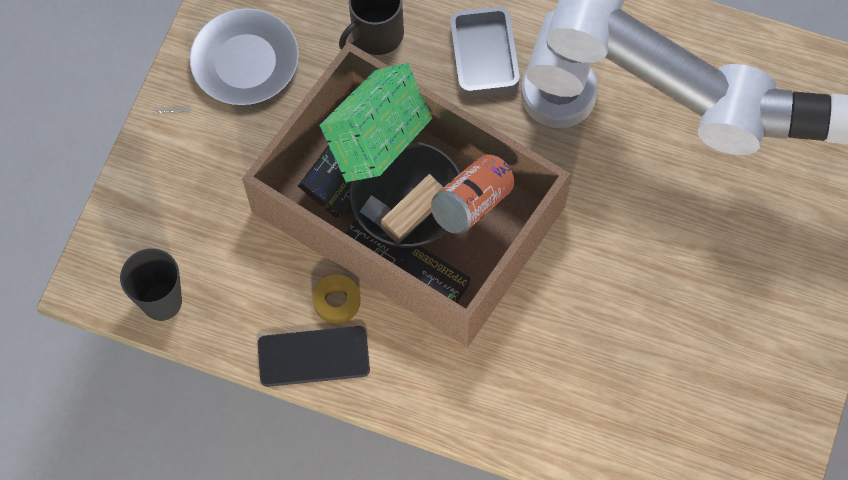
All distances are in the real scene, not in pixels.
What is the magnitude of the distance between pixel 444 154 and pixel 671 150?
0.352m

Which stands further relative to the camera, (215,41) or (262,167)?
(215,41)

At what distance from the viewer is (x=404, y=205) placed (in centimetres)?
235.0

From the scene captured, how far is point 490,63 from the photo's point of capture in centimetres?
255.5

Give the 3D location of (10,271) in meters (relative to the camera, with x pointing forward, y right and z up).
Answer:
(3.138, -0.771, -0.059)

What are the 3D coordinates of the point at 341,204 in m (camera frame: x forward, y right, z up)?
(2.442, -0.120, 0.051)

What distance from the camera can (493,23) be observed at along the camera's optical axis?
2.581 meters

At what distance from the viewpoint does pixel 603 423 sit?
2.344 m

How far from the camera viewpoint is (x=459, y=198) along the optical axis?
227.9cm

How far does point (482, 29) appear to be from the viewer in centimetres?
257.7

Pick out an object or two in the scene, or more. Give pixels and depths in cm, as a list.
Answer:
- tray (484,53): 256.2 cm

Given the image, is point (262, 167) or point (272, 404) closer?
point (262, 167)

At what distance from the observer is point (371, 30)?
2.497 meters

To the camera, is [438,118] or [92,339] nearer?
[438,118]

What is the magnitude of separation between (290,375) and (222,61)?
51.5 centimetres

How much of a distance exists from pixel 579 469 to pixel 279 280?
508 millimetres

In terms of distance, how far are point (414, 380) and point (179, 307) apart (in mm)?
353

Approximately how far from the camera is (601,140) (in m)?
2.507
